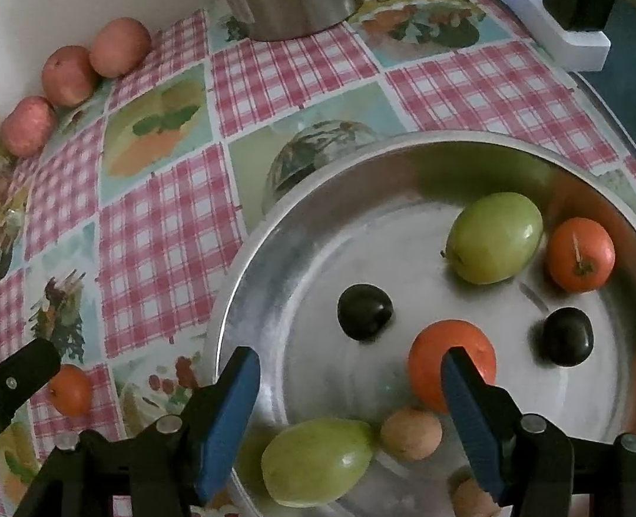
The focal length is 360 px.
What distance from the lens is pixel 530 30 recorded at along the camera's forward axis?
220 millimetres

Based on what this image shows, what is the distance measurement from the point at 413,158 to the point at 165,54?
12.73 inches

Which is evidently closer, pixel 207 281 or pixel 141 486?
pixel 141 486

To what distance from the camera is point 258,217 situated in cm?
22.0

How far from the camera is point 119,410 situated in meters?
0.203

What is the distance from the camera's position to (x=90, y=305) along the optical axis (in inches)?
9.32

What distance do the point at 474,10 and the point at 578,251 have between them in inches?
9.54

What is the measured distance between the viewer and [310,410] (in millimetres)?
173

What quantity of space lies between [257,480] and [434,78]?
26.9 centimetres

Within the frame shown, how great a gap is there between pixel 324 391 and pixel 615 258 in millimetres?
169

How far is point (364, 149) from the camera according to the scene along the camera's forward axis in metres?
0.178

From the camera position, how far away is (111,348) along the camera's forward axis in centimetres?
21.9

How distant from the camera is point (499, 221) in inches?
5.73

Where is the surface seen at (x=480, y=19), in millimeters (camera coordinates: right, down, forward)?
(134, -206, 235)

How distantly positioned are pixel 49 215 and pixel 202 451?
1.117ft

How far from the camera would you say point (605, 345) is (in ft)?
0.460

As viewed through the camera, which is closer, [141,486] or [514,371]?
[141,486]

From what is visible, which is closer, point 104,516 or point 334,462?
point 104,516

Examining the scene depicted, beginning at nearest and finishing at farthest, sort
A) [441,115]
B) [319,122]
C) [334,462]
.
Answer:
1. [334,462]
2. [441,115]
3. [319,122]

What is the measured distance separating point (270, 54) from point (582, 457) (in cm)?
33.0

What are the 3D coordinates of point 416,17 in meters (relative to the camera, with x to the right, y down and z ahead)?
(0.080, -0.208, 0.252)

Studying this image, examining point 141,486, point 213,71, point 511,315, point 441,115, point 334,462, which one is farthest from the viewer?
point 213,71

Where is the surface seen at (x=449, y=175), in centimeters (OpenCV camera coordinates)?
(6.9, -4.5, 17.9)
